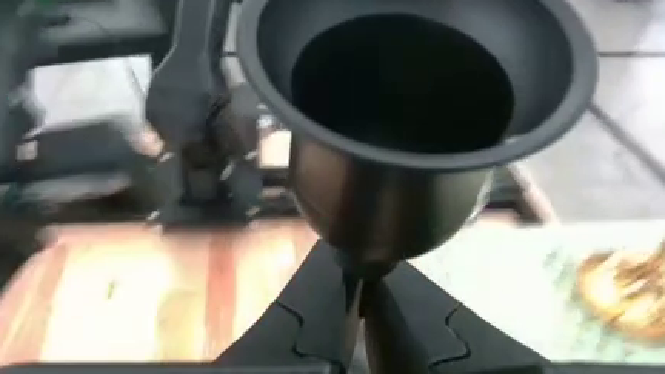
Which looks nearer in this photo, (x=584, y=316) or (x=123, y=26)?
(x=584, y=316)

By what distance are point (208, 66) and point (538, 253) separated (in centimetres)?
32.1

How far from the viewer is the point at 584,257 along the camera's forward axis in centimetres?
33.5

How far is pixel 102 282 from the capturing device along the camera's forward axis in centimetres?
47.9

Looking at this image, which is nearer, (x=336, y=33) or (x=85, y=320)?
(x=336, y=33)

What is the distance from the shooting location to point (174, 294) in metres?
0.474

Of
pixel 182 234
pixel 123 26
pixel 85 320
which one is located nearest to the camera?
pixel 85 320

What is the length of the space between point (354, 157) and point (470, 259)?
290 millimetres

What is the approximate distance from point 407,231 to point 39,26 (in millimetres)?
272

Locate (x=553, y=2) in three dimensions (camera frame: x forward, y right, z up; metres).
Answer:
(0.069, 0.030, 0.025)

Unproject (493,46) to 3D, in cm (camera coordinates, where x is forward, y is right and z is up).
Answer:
(7.7, 2.4, 2.1)

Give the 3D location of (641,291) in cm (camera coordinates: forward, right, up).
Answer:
(30.1, 18.0, -6.1)

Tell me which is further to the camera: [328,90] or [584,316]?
[584,316]

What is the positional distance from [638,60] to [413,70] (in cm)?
346.0

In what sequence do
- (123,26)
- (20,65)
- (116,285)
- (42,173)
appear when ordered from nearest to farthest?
(42,173)
(20,65)
(116,285)
(123,26)

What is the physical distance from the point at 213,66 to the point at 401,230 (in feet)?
1.423

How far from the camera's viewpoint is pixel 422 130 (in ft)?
0.285

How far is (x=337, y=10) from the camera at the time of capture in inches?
3.02

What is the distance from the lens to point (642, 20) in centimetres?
344.7

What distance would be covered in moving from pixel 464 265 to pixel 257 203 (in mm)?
285

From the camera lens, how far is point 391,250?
0.074 m

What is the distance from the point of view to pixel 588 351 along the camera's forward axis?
0.928 ft

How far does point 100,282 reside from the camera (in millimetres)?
478
